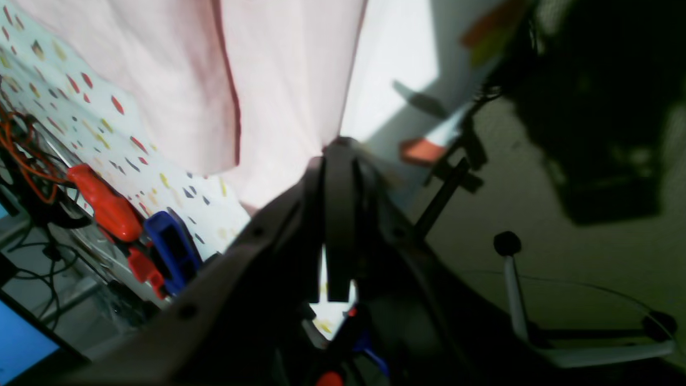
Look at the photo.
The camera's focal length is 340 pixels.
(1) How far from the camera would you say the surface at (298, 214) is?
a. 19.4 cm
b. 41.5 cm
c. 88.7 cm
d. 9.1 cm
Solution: d
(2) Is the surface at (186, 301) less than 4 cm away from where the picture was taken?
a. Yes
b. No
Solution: b
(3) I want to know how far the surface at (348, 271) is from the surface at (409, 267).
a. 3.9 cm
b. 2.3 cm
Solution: b
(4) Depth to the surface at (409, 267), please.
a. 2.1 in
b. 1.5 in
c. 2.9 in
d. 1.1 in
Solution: c
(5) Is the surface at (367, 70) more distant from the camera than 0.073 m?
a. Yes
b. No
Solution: a
